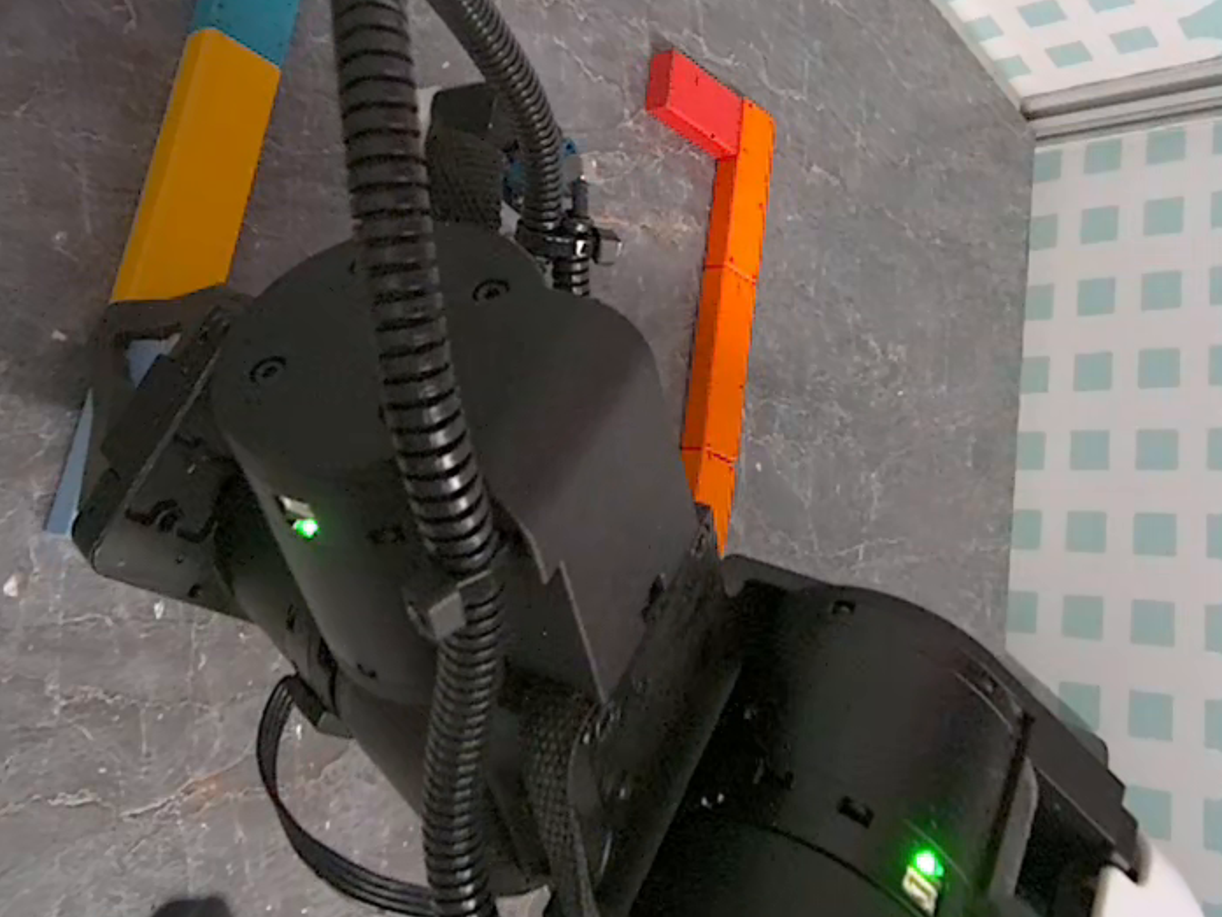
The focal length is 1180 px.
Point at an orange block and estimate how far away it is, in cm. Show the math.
Position in the image: (742, 177)
Endpoints: (731, 271), (753, 103)
Size in the image = √((753 - 731)² + (271 - 103)²) = 169 px
True size ≈ 8.7 cm
Distance = focal length × true size / size in the image = 1180 × 8.7 / 169 = 60.7 cm
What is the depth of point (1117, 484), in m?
0.89
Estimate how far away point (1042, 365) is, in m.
0.96
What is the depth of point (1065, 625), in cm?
88.5
